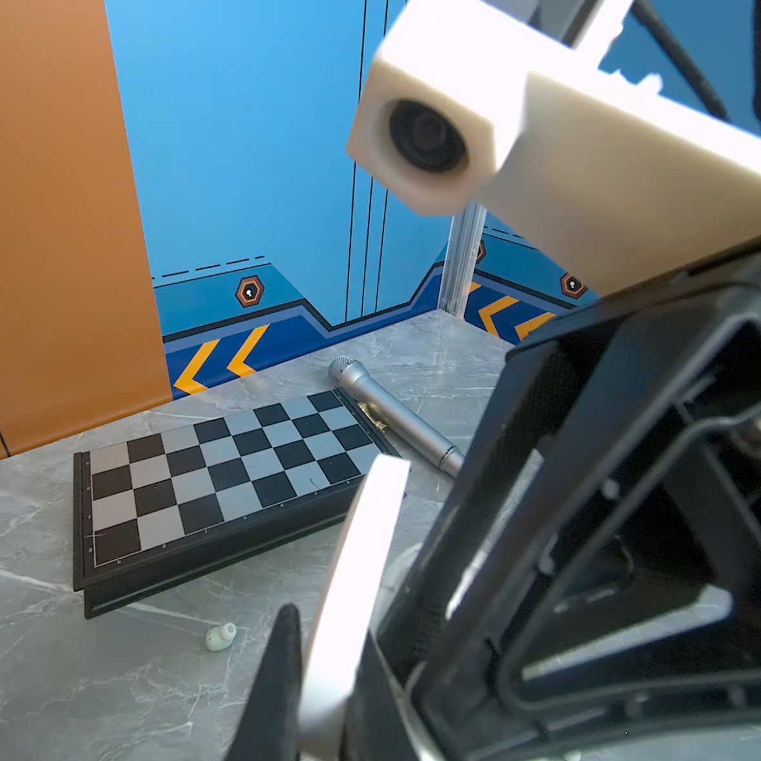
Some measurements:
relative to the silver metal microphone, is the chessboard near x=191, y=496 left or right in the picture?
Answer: Left
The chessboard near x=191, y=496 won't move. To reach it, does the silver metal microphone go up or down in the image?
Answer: Down
